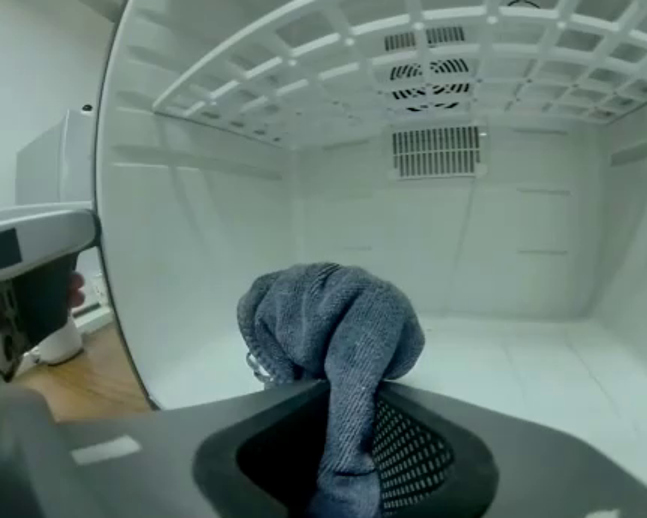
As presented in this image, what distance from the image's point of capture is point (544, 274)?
6.60 inches

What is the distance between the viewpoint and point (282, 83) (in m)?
0.133

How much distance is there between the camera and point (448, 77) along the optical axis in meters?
0.115

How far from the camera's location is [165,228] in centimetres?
15.6

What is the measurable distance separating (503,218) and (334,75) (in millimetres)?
196

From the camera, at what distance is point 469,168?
0.191 m

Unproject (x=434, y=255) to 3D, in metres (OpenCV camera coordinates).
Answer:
(0.117, -0.004, 0.222)

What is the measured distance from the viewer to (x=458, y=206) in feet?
0.664

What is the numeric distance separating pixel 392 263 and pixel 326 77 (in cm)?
18.8

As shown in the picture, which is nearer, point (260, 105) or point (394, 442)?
point (394, 442)

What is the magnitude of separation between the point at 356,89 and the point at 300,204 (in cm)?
16.1

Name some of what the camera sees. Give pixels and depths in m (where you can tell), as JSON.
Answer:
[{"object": "cloth", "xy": [334, 328], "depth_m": 0.098}, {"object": "bare white fridge floor", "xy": [545, 356]}]

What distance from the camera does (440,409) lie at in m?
0.065

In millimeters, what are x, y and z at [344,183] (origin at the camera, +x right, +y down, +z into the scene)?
(23, -87, 255)

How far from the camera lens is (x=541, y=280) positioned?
6.68 inches

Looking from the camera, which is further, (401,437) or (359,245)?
(359,245)

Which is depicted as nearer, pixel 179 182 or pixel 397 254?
pixel 179 182

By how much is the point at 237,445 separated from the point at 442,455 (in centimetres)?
5.7
